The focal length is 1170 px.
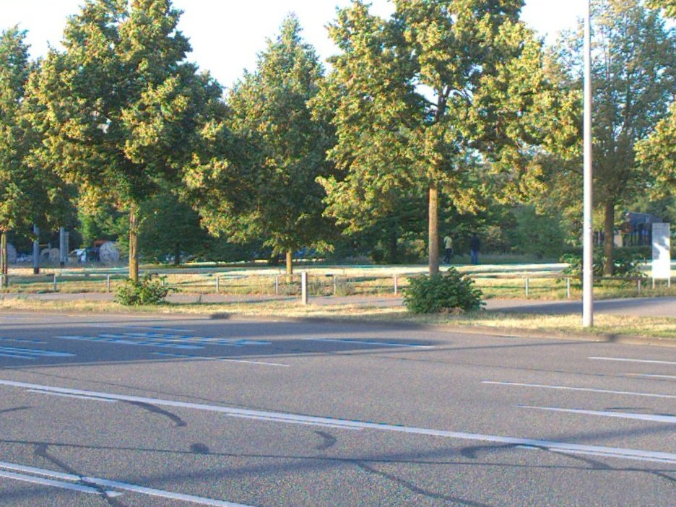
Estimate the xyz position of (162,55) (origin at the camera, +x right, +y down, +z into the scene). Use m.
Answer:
(-5.27, -5.67, 34.67)

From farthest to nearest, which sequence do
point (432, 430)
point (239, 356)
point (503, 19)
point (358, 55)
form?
1. point (503, 19)
2. point (358, 55)
3. point (239, 356)
4. point (432, 430)

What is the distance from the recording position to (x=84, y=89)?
32643mm

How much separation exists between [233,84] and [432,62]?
14650 mm

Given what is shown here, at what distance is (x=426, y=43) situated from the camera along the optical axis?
86.4 feet

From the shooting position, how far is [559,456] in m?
9.10

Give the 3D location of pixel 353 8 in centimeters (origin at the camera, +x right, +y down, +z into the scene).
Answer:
(34, -532, 2662)

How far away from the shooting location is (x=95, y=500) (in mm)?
7218

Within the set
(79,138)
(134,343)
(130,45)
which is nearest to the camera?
(134,343)

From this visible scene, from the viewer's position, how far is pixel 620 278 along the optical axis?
3545 centimetres

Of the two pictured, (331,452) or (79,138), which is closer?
(331,452)

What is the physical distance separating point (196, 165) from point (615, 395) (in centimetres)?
2178

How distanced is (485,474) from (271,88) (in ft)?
110

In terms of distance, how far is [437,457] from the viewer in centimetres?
890

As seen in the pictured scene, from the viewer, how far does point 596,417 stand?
11334 millimetres

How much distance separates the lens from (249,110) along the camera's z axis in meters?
40.2

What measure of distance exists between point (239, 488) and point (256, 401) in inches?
182

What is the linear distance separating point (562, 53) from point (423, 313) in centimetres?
1198

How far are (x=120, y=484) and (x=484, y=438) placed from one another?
3.58 m

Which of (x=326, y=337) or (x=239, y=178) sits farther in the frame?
(x=239, y=178)

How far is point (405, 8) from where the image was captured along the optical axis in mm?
27142

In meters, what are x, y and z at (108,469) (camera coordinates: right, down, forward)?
(-1.61, 1.44, 8.10)

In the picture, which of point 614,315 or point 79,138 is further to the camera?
point 79,138
